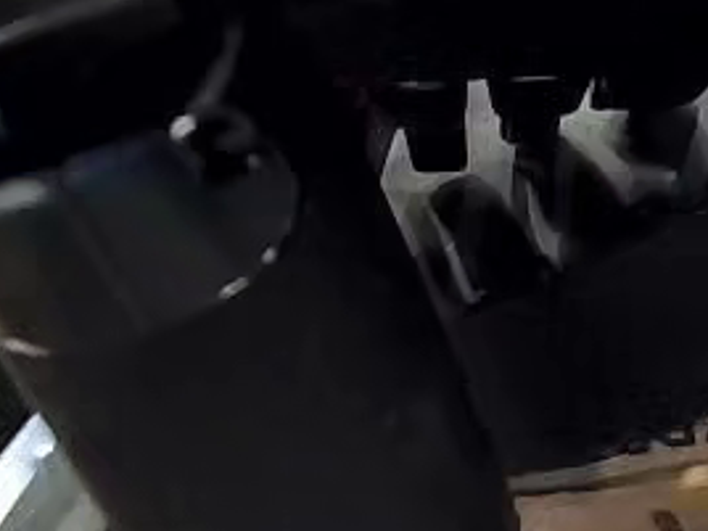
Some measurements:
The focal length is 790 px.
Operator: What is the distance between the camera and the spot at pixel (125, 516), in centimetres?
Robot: About 7.6 centimetres.
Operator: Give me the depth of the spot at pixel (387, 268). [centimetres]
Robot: About 7.2 centimetres.
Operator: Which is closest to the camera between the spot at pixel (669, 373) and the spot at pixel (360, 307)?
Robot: The spot at pixel (360, 307).
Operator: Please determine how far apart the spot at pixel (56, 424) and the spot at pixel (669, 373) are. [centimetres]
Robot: About 6.6 centimetres.
